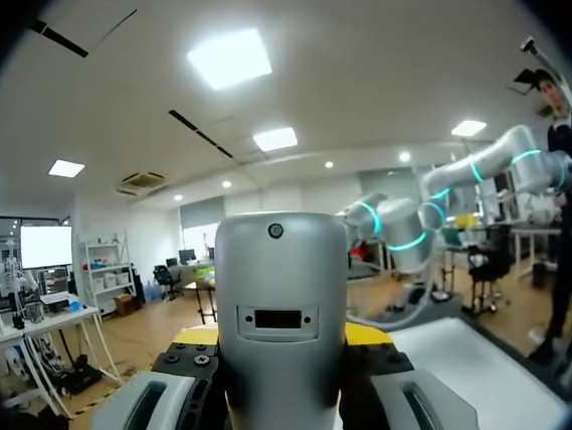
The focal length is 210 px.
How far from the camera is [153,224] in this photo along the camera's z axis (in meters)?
4.714

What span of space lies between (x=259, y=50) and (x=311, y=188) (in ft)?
12.623

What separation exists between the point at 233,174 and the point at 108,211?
3076 millimetres

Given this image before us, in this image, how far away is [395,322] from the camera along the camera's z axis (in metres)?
0.574

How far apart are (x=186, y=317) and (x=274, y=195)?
3.365 meters

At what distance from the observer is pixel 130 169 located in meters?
2.897

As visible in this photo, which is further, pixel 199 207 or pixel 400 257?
pixel 199 207

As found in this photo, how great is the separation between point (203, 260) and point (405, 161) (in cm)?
557.0

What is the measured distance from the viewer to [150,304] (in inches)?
147.81

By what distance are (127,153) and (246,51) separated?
228.8cm

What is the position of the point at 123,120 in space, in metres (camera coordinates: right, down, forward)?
(-1.830, -1.125, 1.714)

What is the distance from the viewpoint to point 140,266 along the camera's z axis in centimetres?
408.1

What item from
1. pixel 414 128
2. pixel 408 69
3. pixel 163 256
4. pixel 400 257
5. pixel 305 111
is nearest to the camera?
pixel 400 257

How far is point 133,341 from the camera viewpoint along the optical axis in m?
1.890

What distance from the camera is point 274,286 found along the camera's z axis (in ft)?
0.219

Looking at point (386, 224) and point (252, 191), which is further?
point (252, 191)

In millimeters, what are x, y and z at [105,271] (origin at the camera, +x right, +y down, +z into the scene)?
(-3749, 1057, 3098)

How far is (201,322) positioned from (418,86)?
4.443 m

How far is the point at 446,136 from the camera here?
10.617ft

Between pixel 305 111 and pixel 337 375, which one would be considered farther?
pixel 305 111

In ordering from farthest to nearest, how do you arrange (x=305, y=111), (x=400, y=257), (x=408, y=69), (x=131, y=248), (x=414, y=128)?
(x=131, y=248), (x=414, y=128), (x=305, y=111), (x=408, y=69), (x=400, y=257)

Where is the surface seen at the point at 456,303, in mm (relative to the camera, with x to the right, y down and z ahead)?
(640, 312, 551)

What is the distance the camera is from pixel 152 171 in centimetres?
328.5
